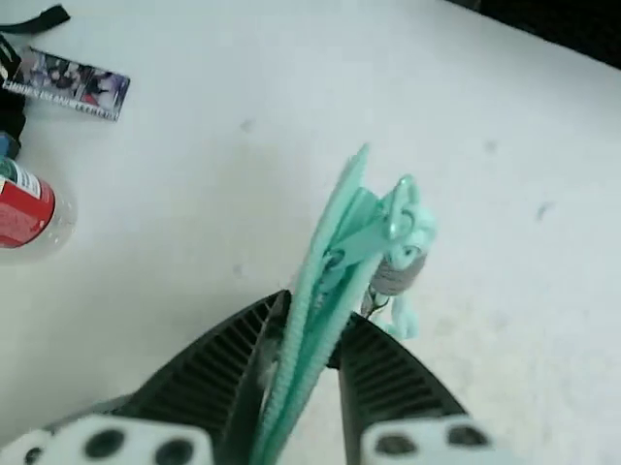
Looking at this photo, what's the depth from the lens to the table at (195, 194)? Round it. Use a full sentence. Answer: The distance from the camera to the table at (195, 194) is 39 centimetres.
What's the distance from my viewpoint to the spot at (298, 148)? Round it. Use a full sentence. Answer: The camera sees the spot at (298, 148) at a depth of 40 centimetres.
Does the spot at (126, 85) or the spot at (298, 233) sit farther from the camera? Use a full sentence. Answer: Of the pair the spot at (126, 85) and the spot at (298, 233), the one farther out is the spot at (126, 85).
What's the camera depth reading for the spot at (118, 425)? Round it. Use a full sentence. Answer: The range from the camera to the spot at (118, 425) is 8 centimetres.
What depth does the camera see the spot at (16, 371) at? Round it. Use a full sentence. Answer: The spot at (16, 371) lies at roughly 36 centimetres from the camera.
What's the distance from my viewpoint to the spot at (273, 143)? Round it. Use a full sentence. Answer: In camera coordinates, the spot at (273, 143) has a depth of 40 centimetres.
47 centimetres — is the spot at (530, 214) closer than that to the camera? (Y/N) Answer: Y
